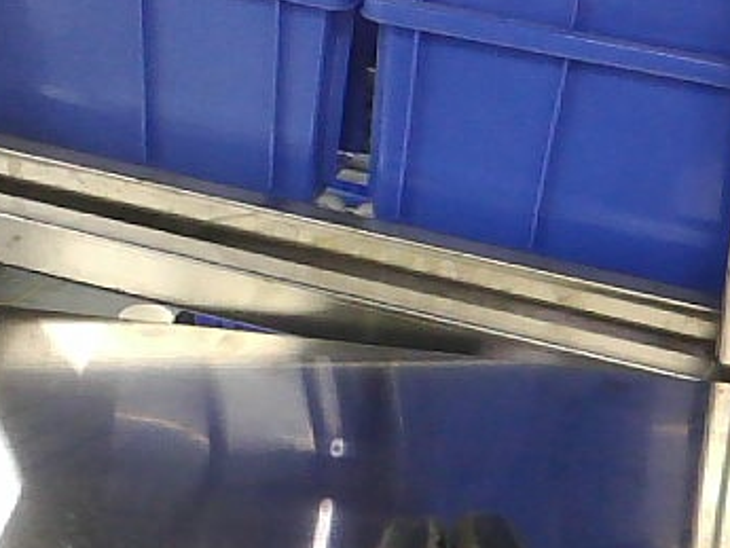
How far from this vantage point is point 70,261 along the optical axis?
2.517ft

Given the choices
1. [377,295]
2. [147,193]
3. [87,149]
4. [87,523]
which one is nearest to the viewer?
[87,523]

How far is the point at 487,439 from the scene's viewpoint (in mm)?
596

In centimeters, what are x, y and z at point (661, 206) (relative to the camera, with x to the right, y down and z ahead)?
(20.1, -4.6, 70.3)

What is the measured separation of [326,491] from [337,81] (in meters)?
0.325

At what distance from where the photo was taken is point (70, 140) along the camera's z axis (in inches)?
32.63

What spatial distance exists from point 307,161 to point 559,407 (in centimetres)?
27.5

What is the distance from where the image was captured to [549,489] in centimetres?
55.1

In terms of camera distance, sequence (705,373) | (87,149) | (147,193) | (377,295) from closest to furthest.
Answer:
1. (705,373)
2. (377,295)
3. (147,193)
4. (87,149)

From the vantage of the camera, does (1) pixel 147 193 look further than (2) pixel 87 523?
Yes

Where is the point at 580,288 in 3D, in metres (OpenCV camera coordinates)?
(0.145, 0.010, 0.696)

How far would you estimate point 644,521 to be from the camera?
522 mm

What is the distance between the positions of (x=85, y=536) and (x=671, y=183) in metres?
0.428

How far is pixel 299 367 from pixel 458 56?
231mm

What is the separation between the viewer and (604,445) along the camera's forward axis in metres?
0.582

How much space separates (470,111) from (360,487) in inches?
11.16

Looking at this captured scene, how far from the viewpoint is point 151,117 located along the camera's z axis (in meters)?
0.792

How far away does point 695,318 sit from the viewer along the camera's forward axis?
0.675 meters

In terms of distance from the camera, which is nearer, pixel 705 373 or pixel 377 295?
pixel 705 373

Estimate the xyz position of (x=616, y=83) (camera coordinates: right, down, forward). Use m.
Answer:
(0.162, -0.123, 0.672)

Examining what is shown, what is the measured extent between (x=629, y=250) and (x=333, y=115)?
0.236m

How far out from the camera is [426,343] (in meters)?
0.710

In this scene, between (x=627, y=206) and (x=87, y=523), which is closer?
(x=87, y=523)
